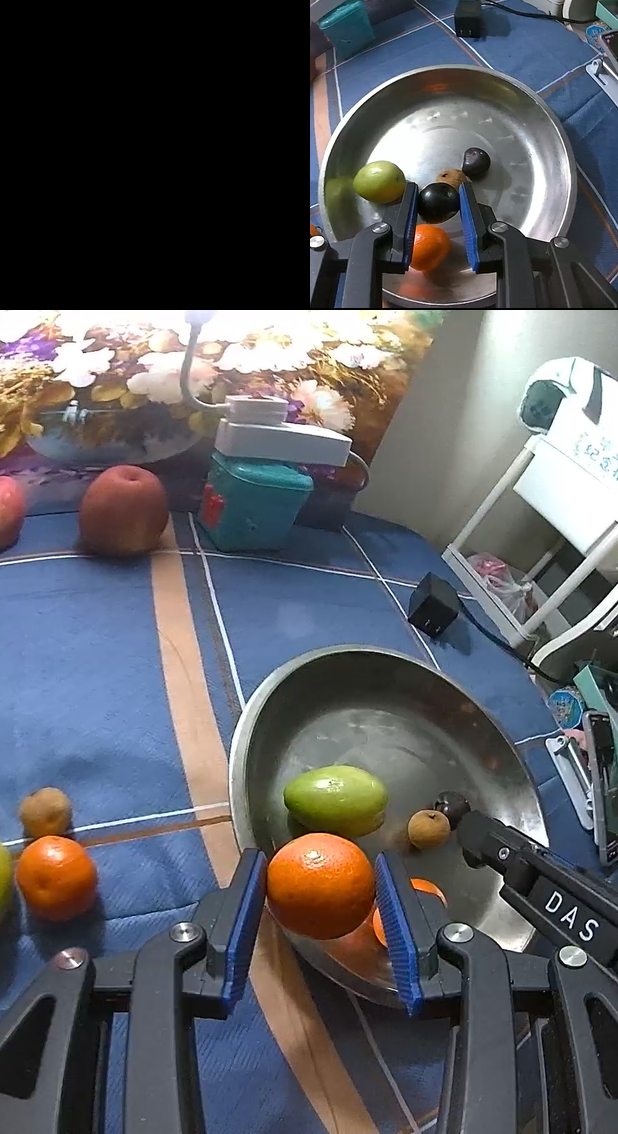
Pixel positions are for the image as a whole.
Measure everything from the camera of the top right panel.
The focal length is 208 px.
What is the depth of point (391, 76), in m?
0.276
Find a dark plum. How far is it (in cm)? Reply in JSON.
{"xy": [476, 162], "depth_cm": 17.6}
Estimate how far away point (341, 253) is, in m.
0.065
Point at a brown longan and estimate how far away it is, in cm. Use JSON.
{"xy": [451, 175], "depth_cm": 16.9}
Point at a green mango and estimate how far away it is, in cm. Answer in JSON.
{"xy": [380, 182], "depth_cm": 16.5}
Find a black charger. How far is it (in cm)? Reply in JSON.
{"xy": [468, 17], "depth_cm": 26.1}
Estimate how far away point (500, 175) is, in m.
0.186
